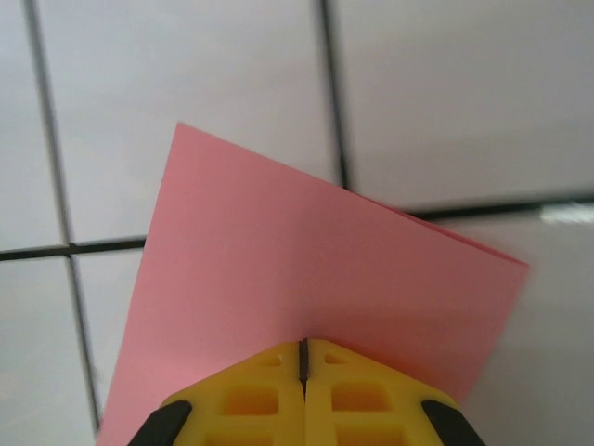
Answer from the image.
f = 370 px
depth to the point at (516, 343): 7.7 centimeters
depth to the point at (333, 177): 8.8 centimeters
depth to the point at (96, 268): 12.3 centimeters
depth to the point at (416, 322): 8.4 centimeters
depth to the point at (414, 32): 7.8 centimeters
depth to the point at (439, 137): 7.8 centimeters
